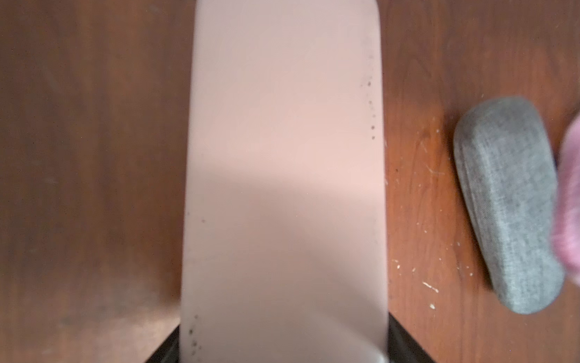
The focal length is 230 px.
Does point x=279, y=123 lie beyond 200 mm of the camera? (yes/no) No.
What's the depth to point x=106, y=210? Roughly 111 mm.
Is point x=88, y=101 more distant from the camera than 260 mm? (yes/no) No.
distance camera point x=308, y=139 Estimated at 81 mm.
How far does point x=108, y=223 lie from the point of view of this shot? 112 mm.
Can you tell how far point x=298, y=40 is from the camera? It's 84 mm away.
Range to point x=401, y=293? 171 mm from the camera.
